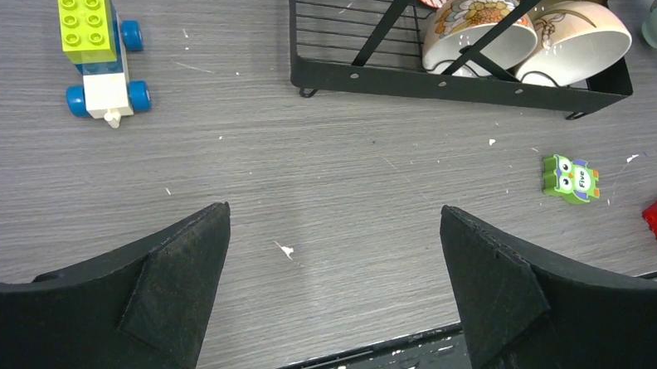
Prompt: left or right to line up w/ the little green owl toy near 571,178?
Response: right

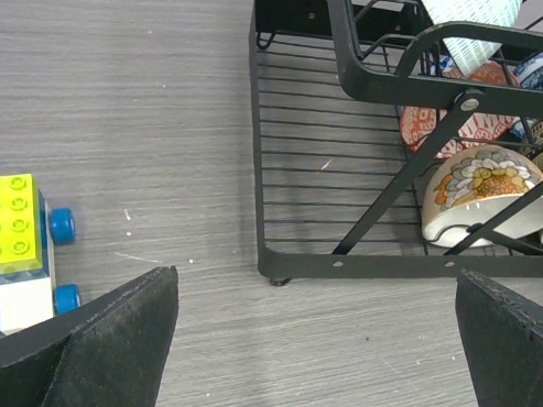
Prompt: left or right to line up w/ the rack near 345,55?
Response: right

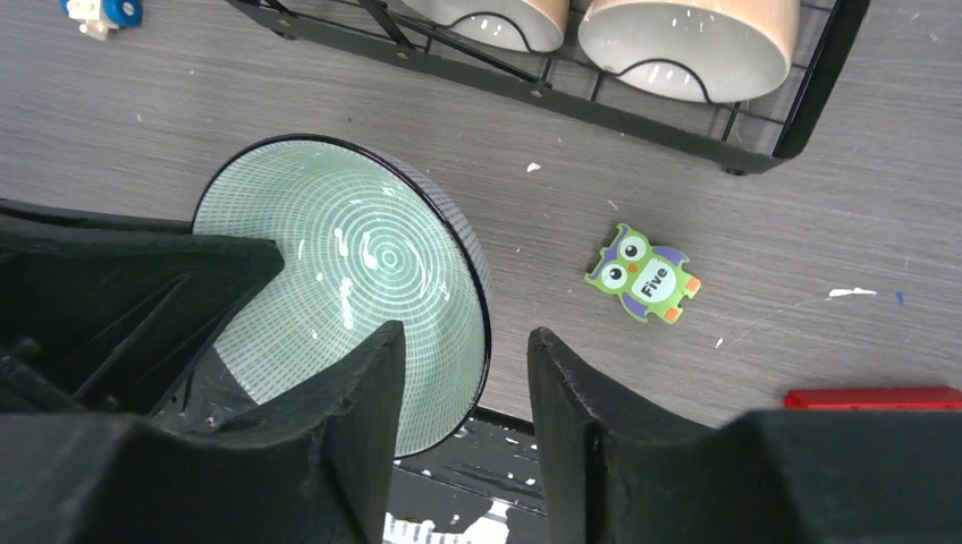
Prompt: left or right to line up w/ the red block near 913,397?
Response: right

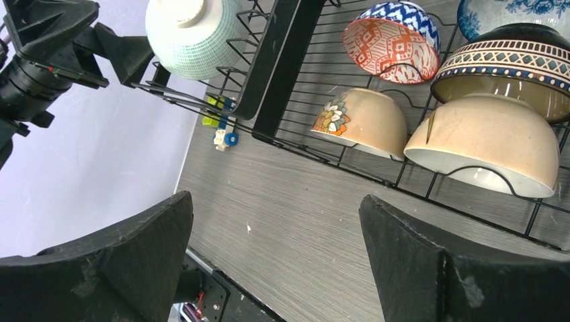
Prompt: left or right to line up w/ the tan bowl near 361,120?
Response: right

